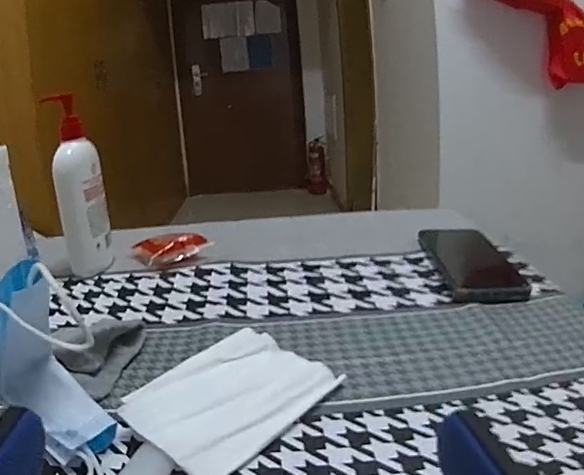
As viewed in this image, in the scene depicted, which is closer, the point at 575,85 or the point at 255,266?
the point at 255,266

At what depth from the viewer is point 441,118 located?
52.83 inches

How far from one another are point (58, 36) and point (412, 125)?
53.04 inches

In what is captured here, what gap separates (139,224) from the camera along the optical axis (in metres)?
2.571

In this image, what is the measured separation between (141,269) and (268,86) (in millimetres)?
3584

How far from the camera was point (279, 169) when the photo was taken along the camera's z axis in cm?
404.9

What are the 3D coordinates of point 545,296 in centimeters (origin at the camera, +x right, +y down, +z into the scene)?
(23.2, 4.8, 38.5)

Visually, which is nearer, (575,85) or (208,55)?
(575,85)

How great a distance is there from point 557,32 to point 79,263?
144.8 cm

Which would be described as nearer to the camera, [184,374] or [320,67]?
[184,374]

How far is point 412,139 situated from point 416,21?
1.395ft

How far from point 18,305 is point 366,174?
281.7 cm

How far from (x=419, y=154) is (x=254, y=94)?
2.539 m

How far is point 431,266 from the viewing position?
1.519 feet

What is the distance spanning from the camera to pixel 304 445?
0.238m

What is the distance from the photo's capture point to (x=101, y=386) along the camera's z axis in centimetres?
28.2

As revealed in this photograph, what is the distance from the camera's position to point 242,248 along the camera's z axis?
53.6cm

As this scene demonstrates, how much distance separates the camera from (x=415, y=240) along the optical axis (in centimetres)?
53.8

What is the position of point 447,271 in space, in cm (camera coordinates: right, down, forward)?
(14.4, 2.9, 42.2)

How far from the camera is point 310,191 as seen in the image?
391.8 cm

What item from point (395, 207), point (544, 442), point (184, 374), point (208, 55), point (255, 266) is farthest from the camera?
point (208, 55)

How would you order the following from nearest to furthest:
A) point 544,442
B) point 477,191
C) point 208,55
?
point 544,442 < point 477,191 < point 208,55

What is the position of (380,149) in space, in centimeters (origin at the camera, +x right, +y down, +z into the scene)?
(41.1, -40.5, 213.0)
